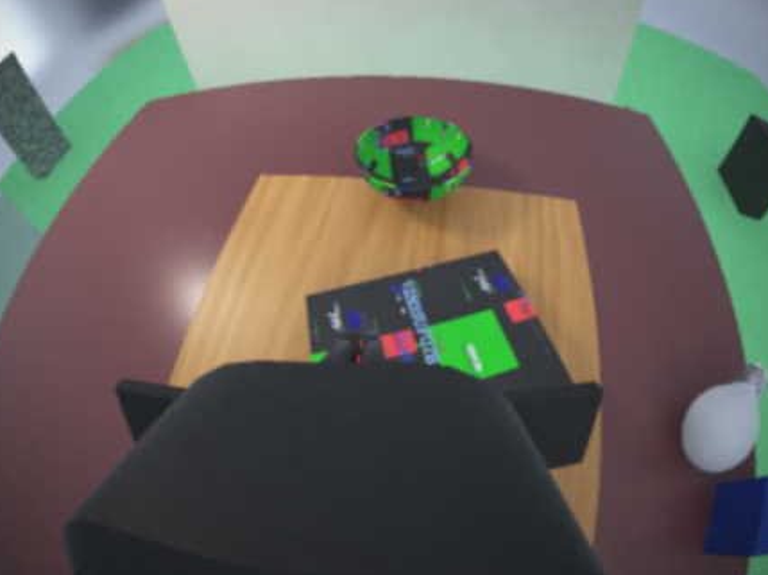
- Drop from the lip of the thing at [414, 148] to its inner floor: 34 mm
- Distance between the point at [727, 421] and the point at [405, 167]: 293 mm
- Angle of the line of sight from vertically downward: 30°
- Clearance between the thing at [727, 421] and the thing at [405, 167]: 215 mm
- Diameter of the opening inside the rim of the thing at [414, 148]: 84 mm
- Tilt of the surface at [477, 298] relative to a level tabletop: 11°
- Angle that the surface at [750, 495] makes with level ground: 90°
